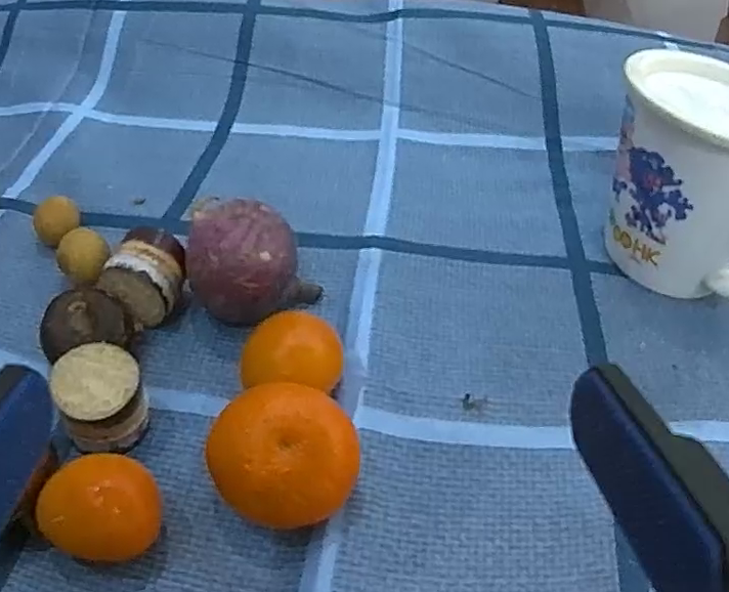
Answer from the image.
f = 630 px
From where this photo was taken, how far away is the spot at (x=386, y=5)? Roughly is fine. about 41cm
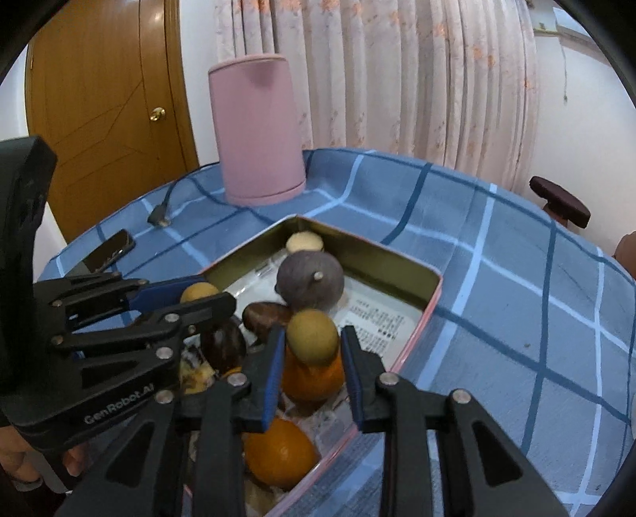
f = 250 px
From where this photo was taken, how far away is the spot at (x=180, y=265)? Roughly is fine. about 25cm
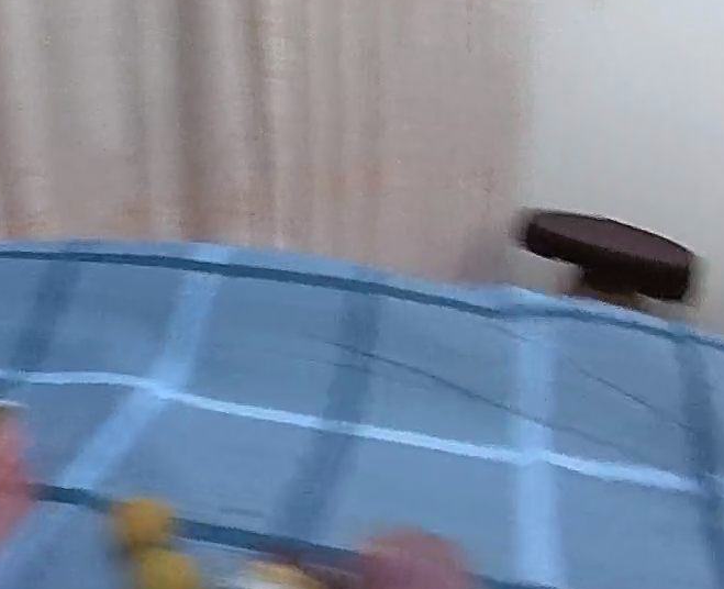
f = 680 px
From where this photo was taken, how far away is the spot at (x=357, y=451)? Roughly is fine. about 33cm
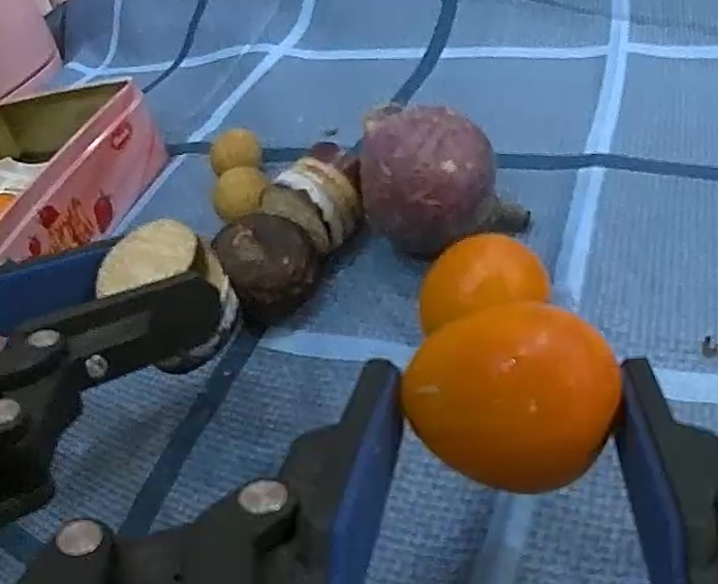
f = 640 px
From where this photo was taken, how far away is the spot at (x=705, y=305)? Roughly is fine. about 17cm
